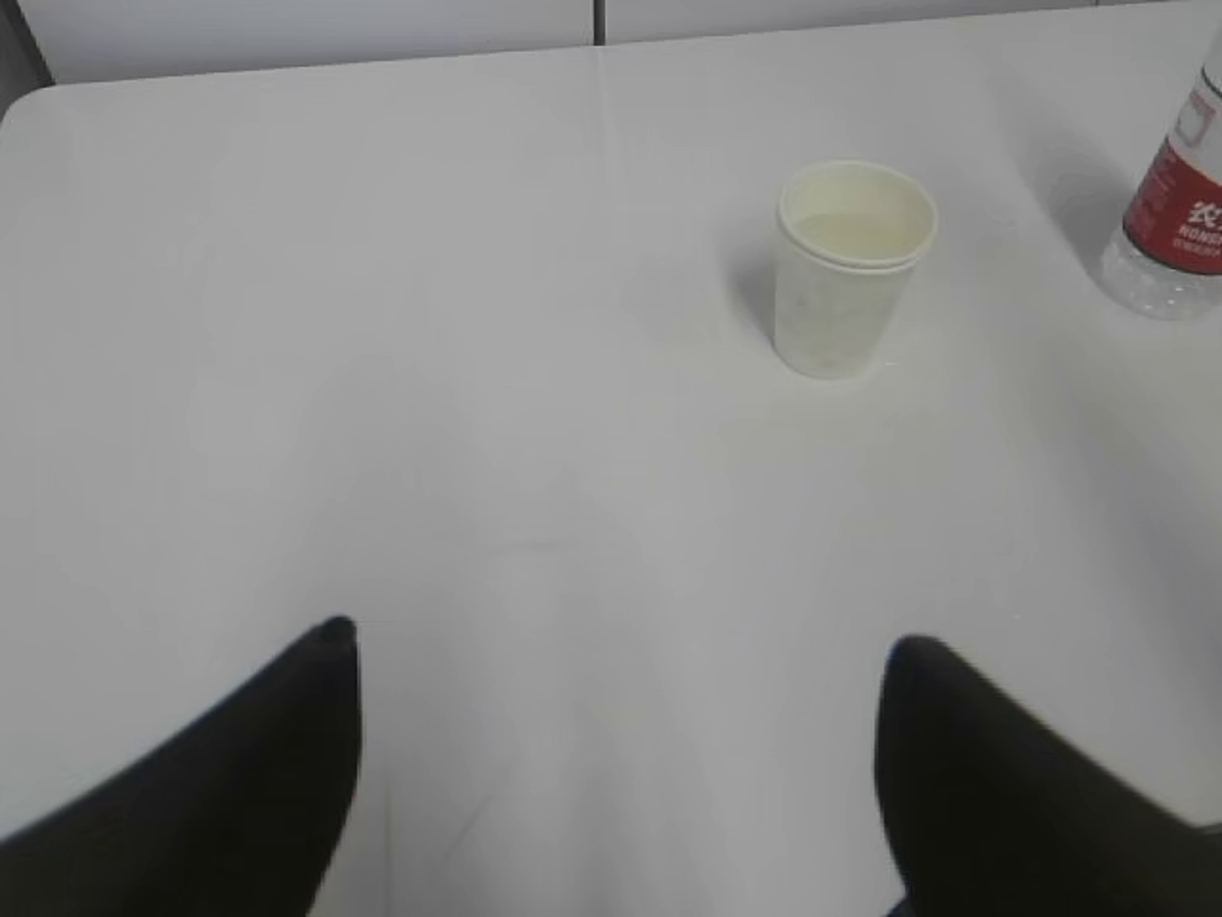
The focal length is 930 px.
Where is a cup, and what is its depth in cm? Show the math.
Location: (860, 224)
Endpoints: (852, 374), (859, 160)
Size in the image = √((859 − 852)² + (374 − 160)²) = 214 px
True size ≈ 10.2 cm
Distance from the camera = focal length × true size ÷ size in the image = 930 × 10.2 ÷ 214 = 44.3 cm
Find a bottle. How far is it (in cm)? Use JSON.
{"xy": [1159, 268], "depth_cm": 47.7}
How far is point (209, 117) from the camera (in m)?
0.627
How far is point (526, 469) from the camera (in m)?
0.436
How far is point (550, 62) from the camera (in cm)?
66.9
